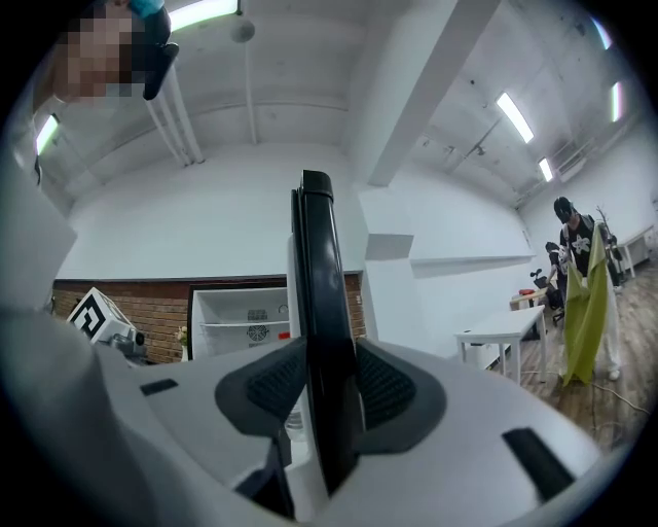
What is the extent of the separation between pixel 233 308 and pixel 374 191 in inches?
52.77

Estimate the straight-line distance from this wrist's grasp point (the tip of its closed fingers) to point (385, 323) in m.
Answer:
1.09

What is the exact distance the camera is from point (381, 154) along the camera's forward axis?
1035 millimetres

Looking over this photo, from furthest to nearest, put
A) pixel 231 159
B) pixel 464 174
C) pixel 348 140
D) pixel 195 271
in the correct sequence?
pixel 464 174
pixel 348 140
pixel 231 159
pixel 195 271

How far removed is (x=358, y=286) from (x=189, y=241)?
1495mm

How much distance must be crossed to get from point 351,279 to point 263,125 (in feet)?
6.78

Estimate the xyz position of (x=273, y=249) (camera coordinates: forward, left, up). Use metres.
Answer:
(1.155, 0.449, 0.101)

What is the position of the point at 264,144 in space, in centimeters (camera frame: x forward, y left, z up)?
(159.8, 85.3, 149.2)

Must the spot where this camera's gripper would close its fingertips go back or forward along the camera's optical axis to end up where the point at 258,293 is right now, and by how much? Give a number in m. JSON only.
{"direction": "forward", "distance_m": 0.375}

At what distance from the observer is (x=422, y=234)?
5.076 feet

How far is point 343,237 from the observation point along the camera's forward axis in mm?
1312

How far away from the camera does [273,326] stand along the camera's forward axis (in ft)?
2.15

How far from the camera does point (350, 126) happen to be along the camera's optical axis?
1.49 m

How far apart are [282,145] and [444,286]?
100.16 inches

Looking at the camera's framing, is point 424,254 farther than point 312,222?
Yes

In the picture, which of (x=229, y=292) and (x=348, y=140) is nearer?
(x=229, y=292)

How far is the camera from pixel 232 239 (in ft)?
3.65

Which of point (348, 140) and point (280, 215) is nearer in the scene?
point (280, 215)

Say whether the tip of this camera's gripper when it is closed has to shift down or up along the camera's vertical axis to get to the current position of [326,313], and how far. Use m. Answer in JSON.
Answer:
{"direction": "up", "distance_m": 0.019}

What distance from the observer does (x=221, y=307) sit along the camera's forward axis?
1.901 ft

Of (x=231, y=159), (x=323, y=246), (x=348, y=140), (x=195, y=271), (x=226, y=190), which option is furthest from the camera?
(x=348, y=140)

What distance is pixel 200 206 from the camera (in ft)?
3.77

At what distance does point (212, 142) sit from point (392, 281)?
2.66 meters

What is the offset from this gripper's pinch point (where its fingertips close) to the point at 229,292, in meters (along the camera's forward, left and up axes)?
(0.372, 0.348, -0.052)

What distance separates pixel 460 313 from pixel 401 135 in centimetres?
180.5

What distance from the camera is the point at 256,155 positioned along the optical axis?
1492mm

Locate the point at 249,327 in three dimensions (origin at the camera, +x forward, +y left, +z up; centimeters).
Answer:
(62.1, 37.3, -29.3)
